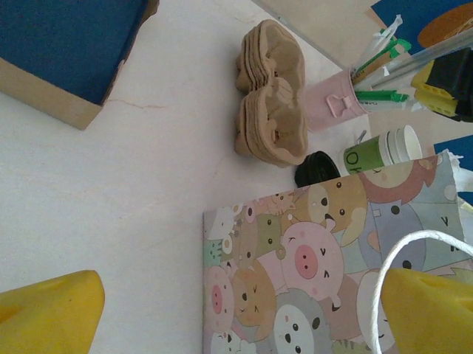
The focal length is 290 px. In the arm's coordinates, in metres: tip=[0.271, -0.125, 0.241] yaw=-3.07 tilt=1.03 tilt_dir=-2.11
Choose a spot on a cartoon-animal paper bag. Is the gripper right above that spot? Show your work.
Cartoon-animal paper bag: at (294, 258)
Going straight down, the gripper lands at: (63, 279)
Offset right in the image ≈ 0.141 m
Offset up in the image ≈ 0.016 m
Image right, in the arm's axes = (cos(yaw), sin(yaw)) = (cos(-3.07), sin(-3.07)) = (-0.997, -0.072)
Image up, in the arm's axes = (-sin(yaw), cos(yaw)) = (0.072, -0.997)
Move = offset right * image right + offset up * image up = 0.141 * (-0.997, -0.072) + 0.016 * (0.072, -0.997) = (-0.139, -0.026) m
Goal = tip + move = (0.271, -0.125) + (-0.139, -0.026) = (0.132, -0.151) m
Distance to move = sqrt((-0.139)^2 + (-0.026)^2) = 0.141 m
Lined up (within 0.02 m)? 0.141 >= 0.02, so no
